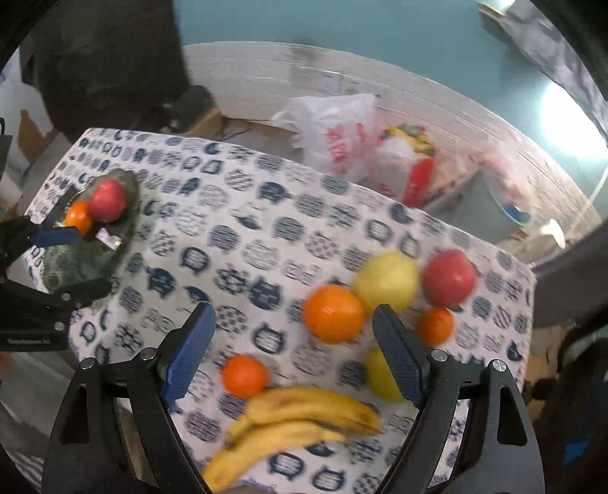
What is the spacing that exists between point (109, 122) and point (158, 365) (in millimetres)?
915

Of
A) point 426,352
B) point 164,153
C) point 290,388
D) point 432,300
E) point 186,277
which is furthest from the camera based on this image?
point 164,153

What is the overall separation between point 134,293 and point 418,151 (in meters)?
0.69

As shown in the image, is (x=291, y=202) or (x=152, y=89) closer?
(x=291, y=202)

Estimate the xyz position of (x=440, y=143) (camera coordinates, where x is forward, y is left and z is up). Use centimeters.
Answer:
(61.5, -49.0, 34.1)

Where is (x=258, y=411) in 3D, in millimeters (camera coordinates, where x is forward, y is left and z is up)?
(175, 33, -152)

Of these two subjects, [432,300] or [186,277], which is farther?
[186,277]

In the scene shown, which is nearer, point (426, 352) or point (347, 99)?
point (426, 352)

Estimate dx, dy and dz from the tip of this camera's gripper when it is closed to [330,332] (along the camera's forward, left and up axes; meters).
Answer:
(0.081, -0.034, -0.045)

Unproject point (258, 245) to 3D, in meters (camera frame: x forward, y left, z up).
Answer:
(0.288, 0.044, 0.001)

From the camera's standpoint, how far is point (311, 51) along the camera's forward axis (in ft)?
1.78

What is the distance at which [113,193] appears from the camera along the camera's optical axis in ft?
0.92

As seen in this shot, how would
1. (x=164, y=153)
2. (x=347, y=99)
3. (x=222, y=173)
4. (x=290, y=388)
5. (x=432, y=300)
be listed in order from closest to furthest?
(x=290, y=388) → (x=432, y=300) → (x=222, y=173) → (x=164, y=153) → (x=347, y=99)

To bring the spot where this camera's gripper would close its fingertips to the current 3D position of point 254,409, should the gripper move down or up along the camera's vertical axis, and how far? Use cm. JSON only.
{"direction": "down", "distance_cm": 11.5}

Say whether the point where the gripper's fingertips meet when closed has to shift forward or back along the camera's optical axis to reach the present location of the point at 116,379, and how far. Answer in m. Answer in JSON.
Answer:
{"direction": "back", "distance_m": 0.075}

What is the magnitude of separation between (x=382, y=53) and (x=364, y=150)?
32.5 cm

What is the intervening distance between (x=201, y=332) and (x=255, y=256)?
0.19 m

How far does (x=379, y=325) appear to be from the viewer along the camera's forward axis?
104 mm

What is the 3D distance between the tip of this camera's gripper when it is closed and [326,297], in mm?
93

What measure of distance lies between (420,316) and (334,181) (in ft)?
0.68

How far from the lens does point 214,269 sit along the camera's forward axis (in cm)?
27.1

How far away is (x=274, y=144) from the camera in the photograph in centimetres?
88.8

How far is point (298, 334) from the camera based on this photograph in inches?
9.80

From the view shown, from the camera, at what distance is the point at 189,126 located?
2.558ft

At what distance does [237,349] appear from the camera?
0.24 meters

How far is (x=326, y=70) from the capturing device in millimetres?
589

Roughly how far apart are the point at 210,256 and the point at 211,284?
0.116ft
